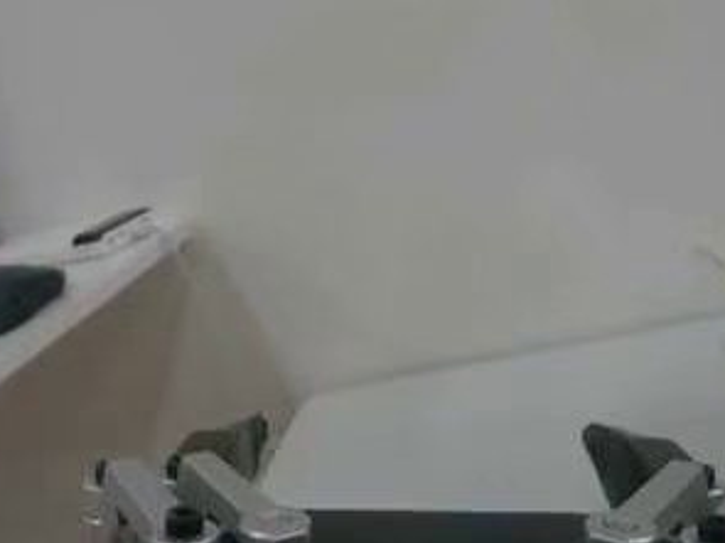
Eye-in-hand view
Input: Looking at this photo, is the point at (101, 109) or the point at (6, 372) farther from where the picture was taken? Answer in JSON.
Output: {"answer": "point at (101, 109)"}
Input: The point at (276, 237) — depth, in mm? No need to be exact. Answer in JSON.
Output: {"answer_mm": 795}
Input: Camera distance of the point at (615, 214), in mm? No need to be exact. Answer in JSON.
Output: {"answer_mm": 719}
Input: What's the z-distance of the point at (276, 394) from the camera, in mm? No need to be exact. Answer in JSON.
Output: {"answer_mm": 847}
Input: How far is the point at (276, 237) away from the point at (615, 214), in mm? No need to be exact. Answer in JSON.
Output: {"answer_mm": 322}
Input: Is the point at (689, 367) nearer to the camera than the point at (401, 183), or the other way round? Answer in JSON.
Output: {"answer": "point at (689, 367)"}
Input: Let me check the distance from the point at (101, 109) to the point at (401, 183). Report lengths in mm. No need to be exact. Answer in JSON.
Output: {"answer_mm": 304}
